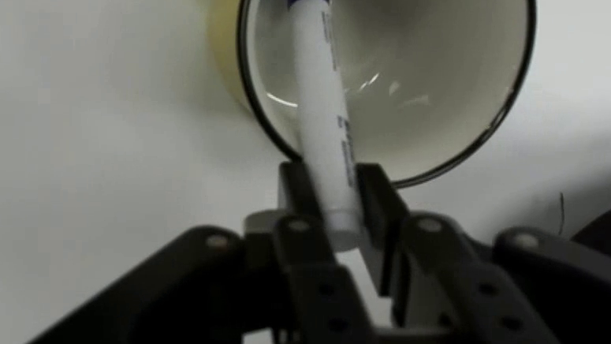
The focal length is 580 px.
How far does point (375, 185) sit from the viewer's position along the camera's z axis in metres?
0.15

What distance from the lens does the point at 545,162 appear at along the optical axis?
31.7 cm

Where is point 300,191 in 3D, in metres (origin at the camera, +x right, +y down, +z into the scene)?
(-0.001, 0.005, 0.150)

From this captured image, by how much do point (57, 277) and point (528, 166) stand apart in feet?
0.78

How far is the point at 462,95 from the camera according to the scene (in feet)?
0.69

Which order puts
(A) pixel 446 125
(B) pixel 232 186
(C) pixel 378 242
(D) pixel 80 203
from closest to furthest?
(C) pixel 378 242, (A) pixel 446 125, (D) pixel 80 203, (B) pixel 232 186

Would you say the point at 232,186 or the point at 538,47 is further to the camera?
the point at 538,47

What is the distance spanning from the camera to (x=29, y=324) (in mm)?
255

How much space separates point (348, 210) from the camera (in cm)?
15.4

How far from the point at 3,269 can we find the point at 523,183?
257 millimetres

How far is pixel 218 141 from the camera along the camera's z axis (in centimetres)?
26.0

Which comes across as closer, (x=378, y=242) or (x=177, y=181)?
(x=378, y=242)

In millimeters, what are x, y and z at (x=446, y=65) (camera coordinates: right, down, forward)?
(51, -40, 221)

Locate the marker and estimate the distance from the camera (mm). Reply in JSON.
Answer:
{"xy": [322, 92], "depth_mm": 171}

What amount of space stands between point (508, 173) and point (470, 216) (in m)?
0.03

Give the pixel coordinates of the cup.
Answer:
[224, 33]

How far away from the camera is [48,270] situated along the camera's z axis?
251 millimetres

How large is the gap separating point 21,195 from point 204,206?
0.08 m

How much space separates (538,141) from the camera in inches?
12.31
